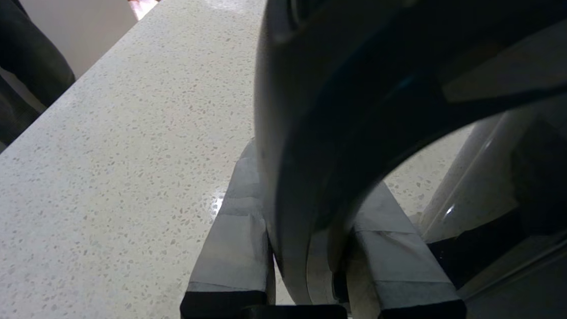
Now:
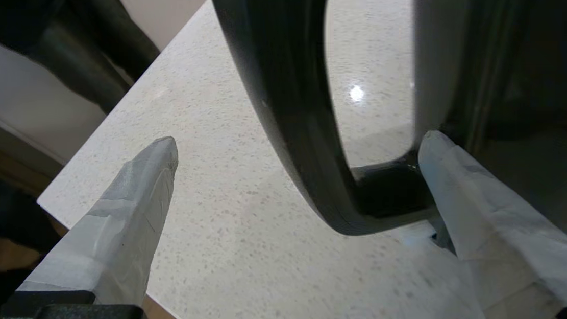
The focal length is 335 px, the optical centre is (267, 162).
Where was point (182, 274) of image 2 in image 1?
out of view
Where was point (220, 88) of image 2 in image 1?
[154, 143]
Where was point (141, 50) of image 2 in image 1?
[43, 58]
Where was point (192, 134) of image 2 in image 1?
[117, 203]
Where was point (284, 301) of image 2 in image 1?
out of view
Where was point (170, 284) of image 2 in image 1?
out of view
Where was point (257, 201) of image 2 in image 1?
hidden
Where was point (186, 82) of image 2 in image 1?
[109, 129]
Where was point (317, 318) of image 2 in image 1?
out of view
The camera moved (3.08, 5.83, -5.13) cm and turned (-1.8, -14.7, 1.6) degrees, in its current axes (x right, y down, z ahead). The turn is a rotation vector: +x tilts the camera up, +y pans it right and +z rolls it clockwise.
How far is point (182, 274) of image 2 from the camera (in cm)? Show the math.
Same point in image 1: out of view, so can't triangulate
Estimated depth: about 27.1 cm
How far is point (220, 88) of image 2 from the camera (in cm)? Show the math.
Same point in image 1: (154, 143)
Lens distortion: small
Corrected for the turn = (154, 143) rotated by (1.8, 14.7, -1.6) degrees = (243, 135)
Shift in y = 135 - 88 = 47 px
Pixels from centre = 135 - 162 = -27 px
Depth = (focal length * move down - pixels from centre * move ahead) / shift = (335 * 5.83 - (-27) * (-5.13)) / 47 = (1953.05 - 138.51) / 47 = 1814.54 / 47 = 38.6 cm
